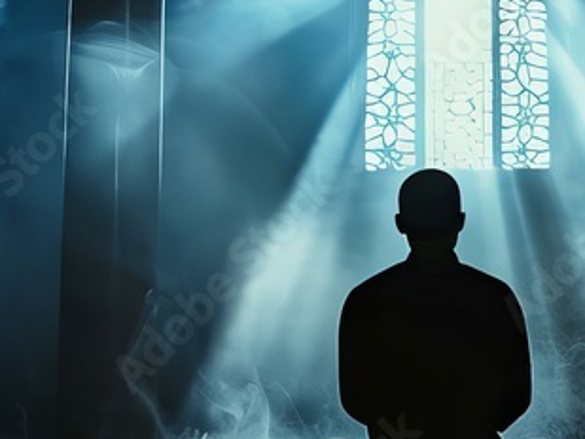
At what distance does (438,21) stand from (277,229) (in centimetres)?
224

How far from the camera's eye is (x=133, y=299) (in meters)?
8.56

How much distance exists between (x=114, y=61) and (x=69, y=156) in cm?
64

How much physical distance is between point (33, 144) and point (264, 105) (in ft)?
6.14

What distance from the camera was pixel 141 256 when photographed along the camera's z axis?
28.4 feet

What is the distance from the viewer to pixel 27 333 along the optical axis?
37.3ft

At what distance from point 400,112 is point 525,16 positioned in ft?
4.37

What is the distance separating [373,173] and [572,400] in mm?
2429

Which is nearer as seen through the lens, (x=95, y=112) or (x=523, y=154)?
(x=95, y=112)

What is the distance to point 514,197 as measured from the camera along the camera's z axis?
11.4 meters

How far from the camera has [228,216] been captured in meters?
11.5

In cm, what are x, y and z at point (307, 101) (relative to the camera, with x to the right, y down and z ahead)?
(13, -97, 1165)

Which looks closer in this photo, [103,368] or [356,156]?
[103,368]

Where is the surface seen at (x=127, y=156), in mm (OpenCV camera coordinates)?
(-984, -384, 8671)

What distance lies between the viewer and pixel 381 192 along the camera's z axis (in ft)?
37.9

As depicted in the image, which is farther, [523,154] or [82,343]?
[523,154]

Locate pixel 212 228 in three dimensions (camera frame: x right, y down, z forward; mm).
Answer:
(-630, 65, 11519)

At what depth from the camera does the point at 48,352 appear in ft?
37.1

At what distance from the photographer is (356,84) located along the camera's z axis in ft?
38.5

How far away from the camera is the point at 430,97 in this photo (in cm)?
1179

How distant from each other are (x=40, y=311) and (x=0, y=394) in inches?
27.9
